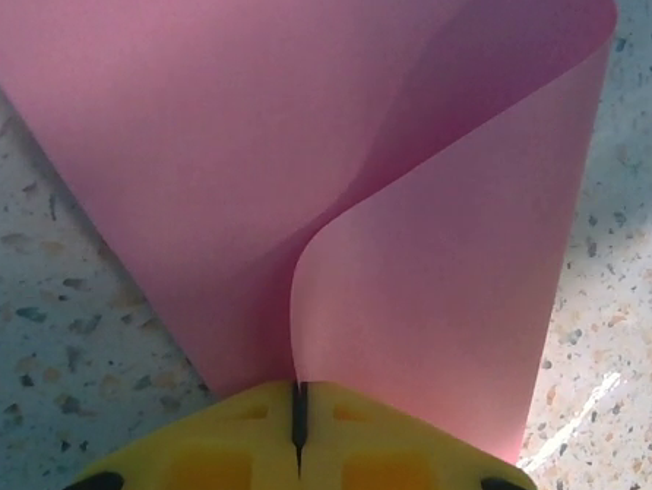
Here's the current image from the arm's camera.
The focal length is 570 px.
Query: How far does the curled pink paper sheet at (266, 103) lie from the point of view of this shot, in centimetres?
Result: approx. 8.9 cm
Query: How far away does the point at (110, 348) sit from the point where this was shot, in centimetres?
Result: approx. 8.5 cm
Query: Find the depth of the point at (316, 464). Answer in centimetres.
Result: approx. 6.6 cm
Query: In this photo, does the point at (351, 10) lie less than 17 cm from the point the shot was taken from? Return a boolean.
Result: true
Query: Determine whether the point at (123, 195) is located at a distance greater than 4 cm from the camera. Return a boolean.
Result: true
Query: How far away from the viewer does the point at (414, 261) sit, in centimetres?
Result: approx. 10.2 cm
